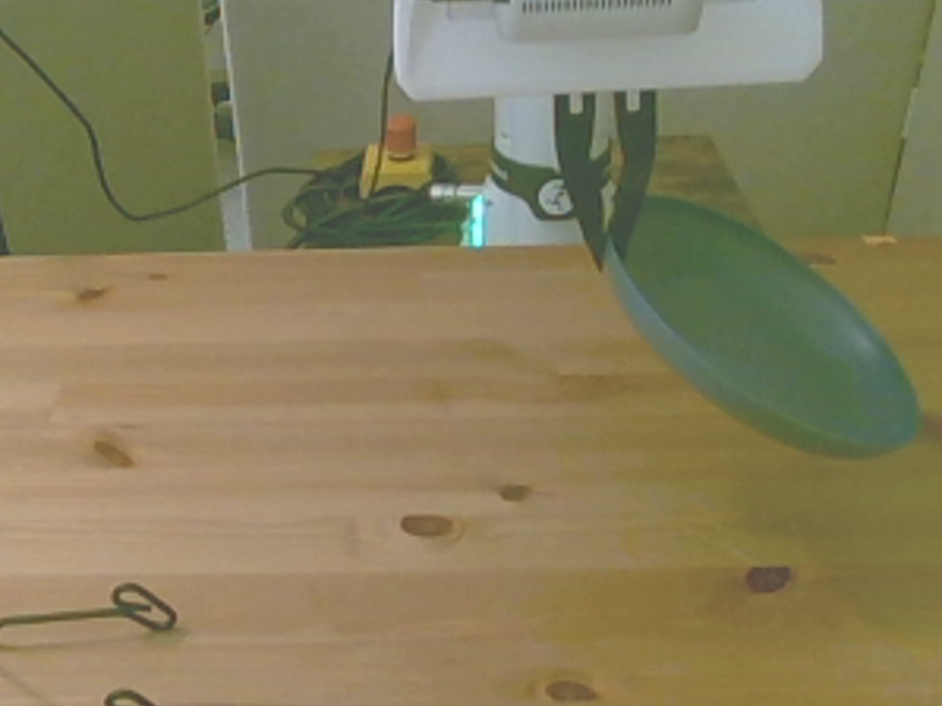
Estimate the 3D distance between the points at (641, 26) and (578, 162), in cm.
7.5
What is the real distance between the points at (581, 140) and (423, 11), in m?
0.100
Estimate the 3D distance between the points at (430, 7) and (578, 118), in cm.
9.0
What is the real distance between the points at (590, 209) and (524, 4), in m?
0.110
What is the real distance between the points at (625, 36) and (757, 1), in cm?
5.9
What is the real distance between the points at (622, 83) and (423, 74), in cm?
9.5
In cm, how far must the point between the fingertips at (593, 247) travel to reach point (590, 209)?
2.9
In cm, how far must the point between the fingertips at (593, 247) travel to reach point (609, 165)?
5.2
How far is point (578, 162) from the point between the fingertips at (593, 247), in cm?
5.4
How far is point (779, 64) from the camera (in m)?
0.563
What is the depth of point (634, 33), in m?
0.568
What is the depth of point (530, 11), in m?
0.571
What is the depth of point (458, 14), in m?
0.578
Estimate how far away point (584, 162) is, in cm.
61.0
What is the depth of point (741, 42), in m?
0.561
